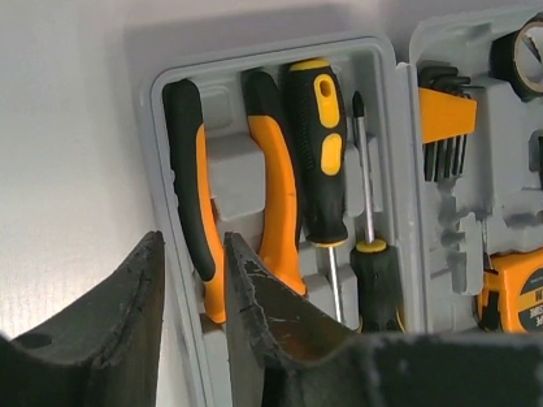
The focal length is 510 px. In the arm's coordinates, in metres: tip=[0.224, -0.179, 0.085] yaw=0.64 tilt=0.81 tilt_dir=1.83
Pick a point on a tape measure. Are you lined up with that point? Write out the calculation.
Tape measure: pixel (526, 295)
Going straight down, the gripper lands at: (131, 204)
Error right in the image ≈ 0.219 m
Error up in the image ≈ -0.064 m
Image right, in the arm's axes = (cos(yaw), sin(yaw)) = (cos(0.64), sin(0.64)) = (0.802, 0.597)
Image up, in the arm's axes = (-sin(yaw), cos(yaw)) = (-0.597, 0.802)
Move = error right × image right + error up × image up = 0.219 × (0.802, 0.597) + (-0.064) × (-0.597, 0.802) = (0.214, 0.079) m
Goal = tip + move = (0.224, -0.179) + (0.214, 0.079) = (0.438, -0.100) m
Distance to move = √(0.214² + 0.079²) = 0.228 m
Lined up (within 0.02 m)? 0.228 ≥ 0.02, so no
